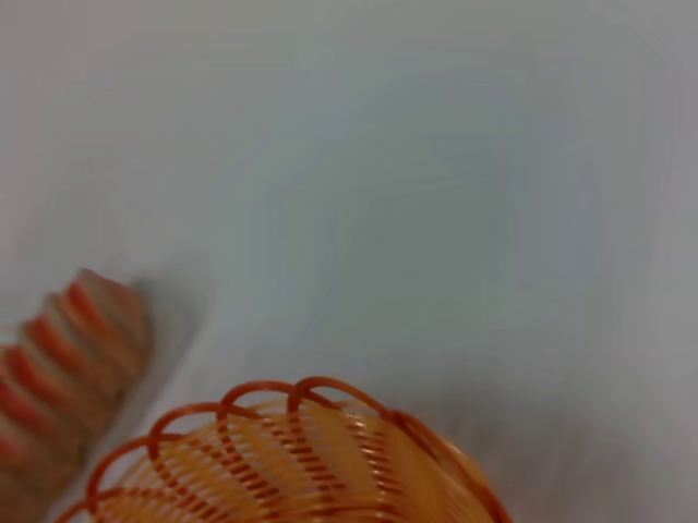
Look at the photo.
The photo places the surface at column 467, row 426 at a depth of 0.251 m.
The surface at column 332, row 227 lies at a distance from the surface at column 480, row 462 of about 0.132 m.
From where the picture was taken, the surface at column 332, row 227 is about 0.320 m away.
